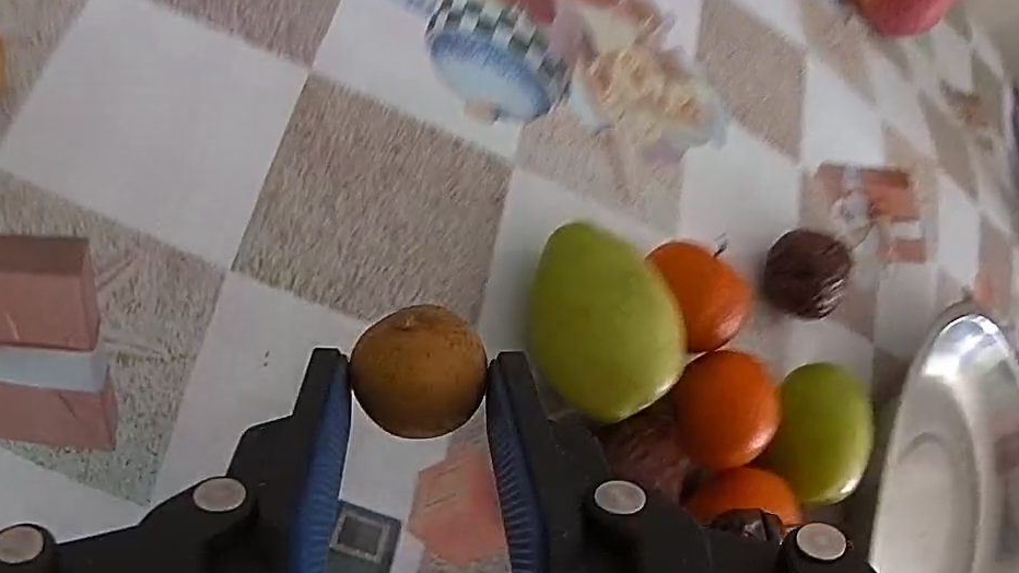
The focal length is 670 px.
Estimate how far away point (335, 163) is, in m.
0.179
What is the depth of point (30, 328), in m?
0.135
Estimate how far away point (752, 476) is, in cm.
16.9
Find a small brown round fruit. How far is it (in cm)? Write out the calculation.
Position in the image: (419, 371)
Endpoints: (390, 313), (450, 433)
Apparent span = √((450 - 390)² + (433 - 313)²) = 134 px
True span ≈ 2.5 cm
Depth = focal length × true span / apparent span = 670 × 2.5 / 134 = 12.5 cm
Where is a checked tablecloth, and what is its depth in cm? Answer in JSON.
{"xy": [182, 101], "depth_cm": 16.8}
